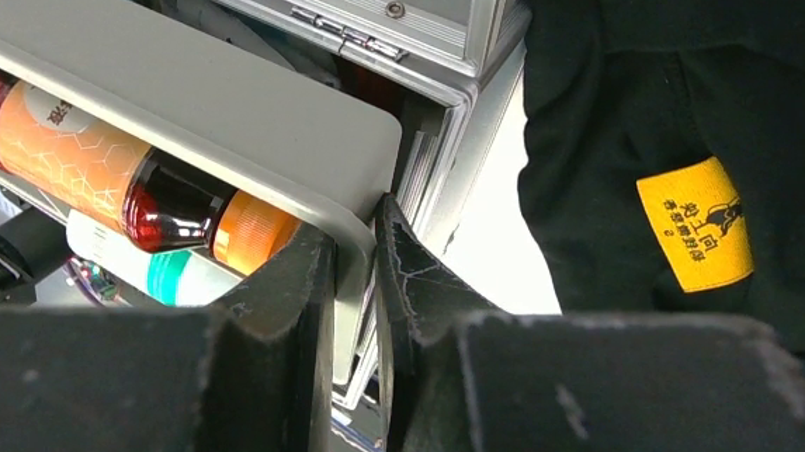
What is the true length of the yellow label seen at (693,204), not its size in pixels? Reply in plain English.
I make the yellow label seen at (693,204) about 4.5 cm.
